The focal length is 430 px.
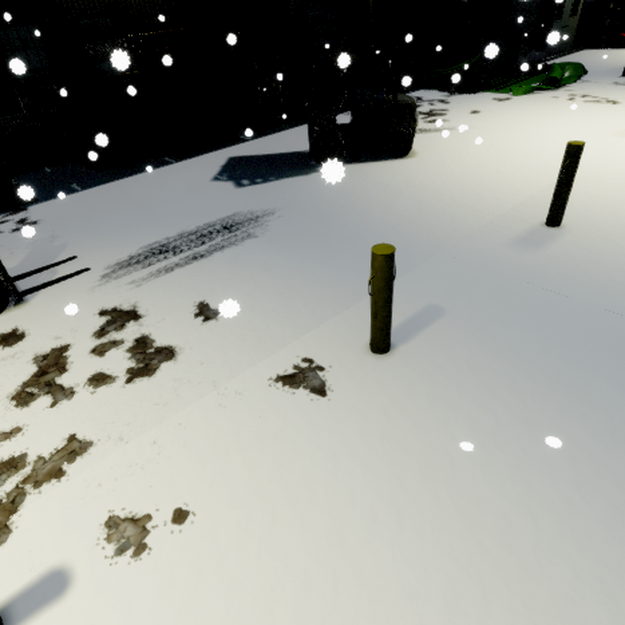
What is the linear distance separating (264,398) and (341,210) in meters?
4.91

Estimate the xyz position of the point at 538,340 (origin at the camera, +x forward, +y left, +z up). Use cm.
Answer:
(442, -230, -29)

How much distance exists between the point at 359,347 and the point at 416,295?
1.21 meters

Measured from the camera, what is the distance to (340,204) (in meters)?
8.29

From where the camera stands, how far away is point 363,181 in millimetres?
9215

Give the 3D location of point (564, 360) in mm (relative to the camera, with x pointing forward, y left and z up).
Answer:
(4165, -2411, -467)

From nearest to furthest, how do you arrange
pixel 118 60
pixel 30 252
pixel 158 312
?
pixel 118 60, pixel 158 312, pixel 30 252

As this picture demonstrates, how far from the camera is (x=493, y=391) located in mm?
3902

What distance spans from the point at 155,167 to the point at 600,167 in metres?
10.1

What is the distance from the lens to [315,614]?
8.26ft

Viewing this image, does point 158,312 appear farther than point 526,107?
No

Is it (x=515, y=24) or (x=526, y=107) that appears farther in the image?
(x=515, y=24)

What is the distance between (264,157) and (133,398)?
8555 millimetres

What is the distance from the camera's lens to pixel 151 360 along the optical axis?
15.9 feet

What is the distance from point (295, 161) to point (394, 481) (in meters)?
9.16

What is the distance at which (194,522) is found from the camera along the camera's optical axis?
3.05 m

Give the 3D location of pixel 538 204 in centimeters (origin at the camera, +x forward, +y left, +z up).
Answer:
(720, -369, 176)

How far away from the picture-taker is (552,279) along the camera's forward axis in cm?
536

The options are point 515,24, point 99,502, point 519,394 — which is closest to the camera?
point 99,502

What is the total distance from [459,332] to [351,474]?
2.11 meters

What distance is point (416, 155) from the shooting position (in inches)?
408

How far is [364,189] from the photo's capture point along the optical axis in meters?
8.82

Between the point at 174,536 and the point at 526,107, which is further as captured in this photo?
the point at 526,107
